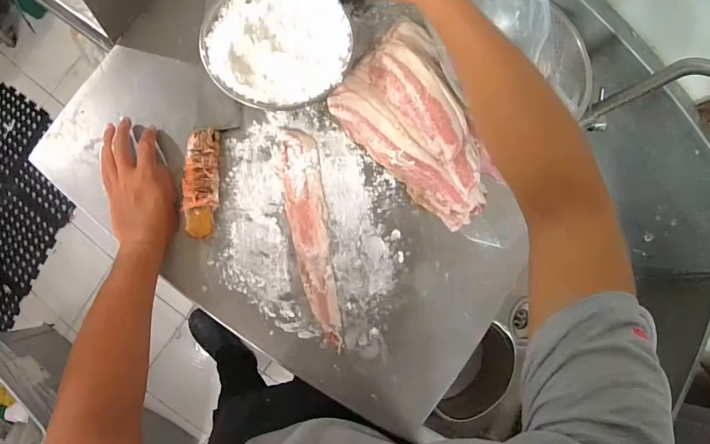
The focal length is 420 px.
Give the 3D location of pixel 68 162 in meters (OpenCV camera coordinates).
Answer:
(-0.353, -0.069, 0.427)

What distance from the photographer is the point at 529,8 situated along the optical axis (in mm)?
463

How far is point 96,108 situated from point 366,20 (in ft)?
1.230

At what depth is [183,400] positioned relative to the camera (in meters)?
1.170

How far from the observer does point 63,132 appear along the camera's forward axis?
0.424 metres

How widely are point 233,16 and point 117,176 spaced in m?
0.223

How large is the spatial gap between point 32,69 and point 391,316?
1.572 meters

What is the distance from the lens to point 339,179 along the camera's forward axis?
1.615 feet

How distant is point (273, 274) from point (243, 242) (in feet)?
0.165

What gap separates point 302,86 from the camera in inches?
16.89

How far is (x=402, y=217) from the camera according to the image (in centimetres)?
50.7

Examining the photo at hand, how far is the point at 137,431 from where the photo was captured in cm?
27.3

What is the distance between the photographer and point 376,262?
1.627 feet

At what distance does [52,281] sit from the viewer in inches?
44.24

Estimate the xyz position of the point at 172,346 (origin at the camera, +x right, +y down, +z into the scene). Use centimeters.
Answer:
(-56.4, 41.2, 120.8)

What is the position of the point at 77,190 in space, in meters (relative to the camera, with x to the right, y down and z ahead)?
(-0.336, -0.033, 0.430)
